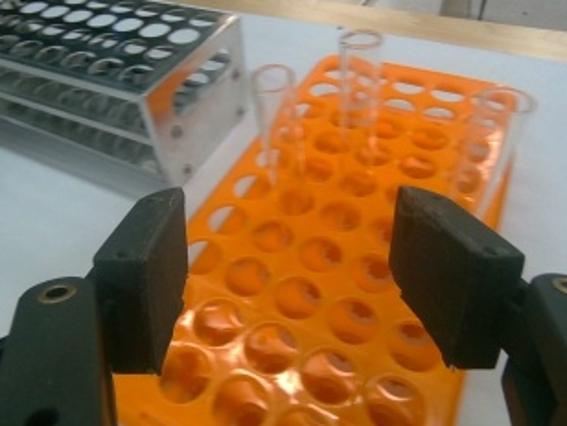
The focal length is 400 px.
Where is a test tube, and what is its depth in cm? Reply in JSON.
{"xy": [503, 109], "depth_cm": 21.7}
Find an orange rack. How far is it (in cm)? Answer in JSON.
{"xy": [302, 364], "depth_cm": 13.8}
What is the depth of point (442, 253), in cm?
8.2
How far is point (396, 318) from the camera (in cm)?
14.6
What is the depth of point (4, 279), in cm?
23.3
